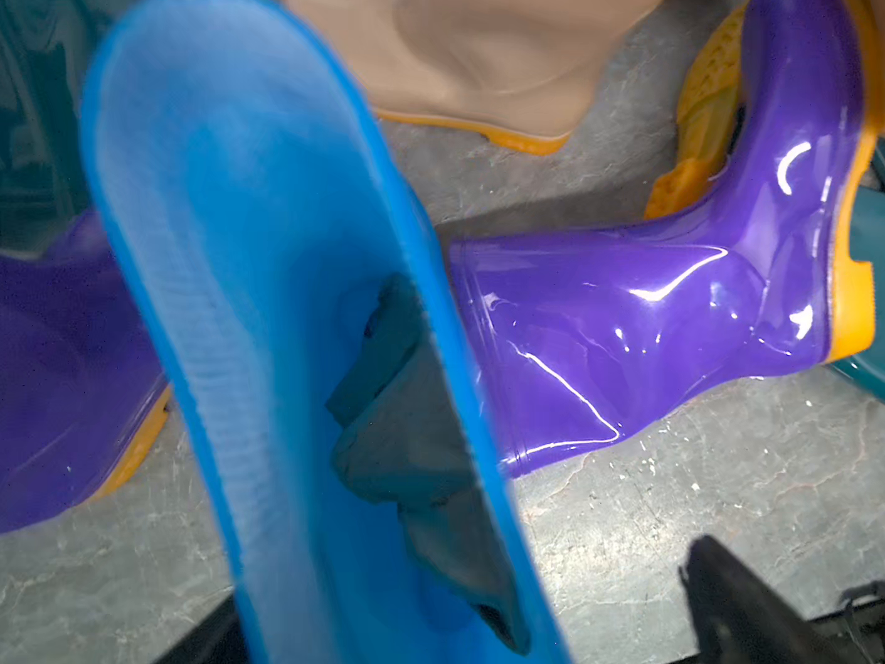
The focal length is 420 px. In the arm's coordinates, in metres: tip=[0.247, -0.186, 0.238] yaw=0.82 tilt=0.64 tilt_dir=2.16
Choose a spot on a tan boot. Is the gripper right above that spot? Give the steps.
Tan boot: pixel (477, 41)
Going straight down, the gripper lands at: (454, 430)
Gap right in the image ~ 0.005 m
Gap up in the image ~ 0.225 m
Image right, in the arm's axes = (cos(yaw), sin(yaw)) = (cos(0.82), sin(0.82)) = (0.682, 0.731)
Image up, in the arm's axes = (-sin(yaw), cos(yaw)) = (-0.731, 0.682)
Move = gap right * image right + gap up * image up = 0.005 * (0.682, 0.731) + 0.225 * (-0.731, 0.682) = (-0.161, 0.157) m
Goal = tip + move = (0.247, -0.186) + (-0.161, 0.157) = (0.086, -0.029) m
Length of the move = sqrt((-0.161)**2 + 0.157**2) = 0.225 m
Lined up (within 0.02 m)? 0.225 >= 0.02, so no
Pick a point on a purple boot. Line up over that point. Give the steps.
Purple boot: pixel (611, 320)
Going straight down, the gripper lands at: (454, 430)
Gap right in the image ~ 0.102 m
Gap up in the image ~ 0.073 m
Image right, in the arm's axes = (cos(yaw), sin(yaw)) = (cos(0.82), sin(0.82)) = (0.682, 0.731)
Image up, in the arm's axes = (-sin(yaw), cos(yaw)) = (-0.731, 0.682)
Move = gap right * image right + gap up * image up = 0.102 * (0.682, 0.731) + 0.073 * (-0.731, 0.682) = (0.016, 0.124) m
Goal = tip + move = (0.247, -0.186) + (0.016, 0.124) = (0.263, -0.062) m
Length of the move = sqrt(0.016**2 + 0.124**2) = 0.125 m
Lined up to begin with (within 0.02 m)? 0.125 >= 0.02, so no
